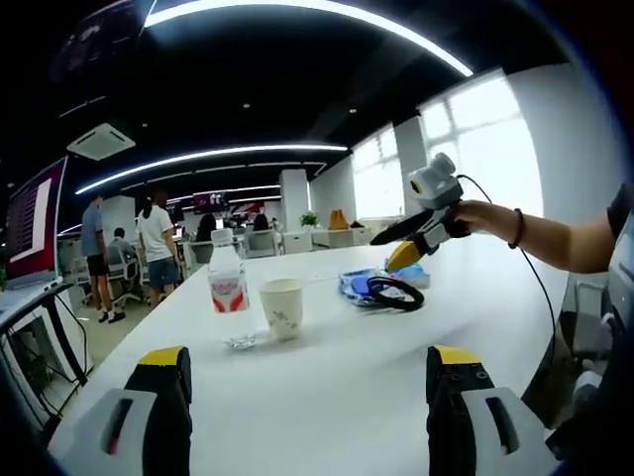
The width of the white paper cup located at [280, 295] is 56 mm.
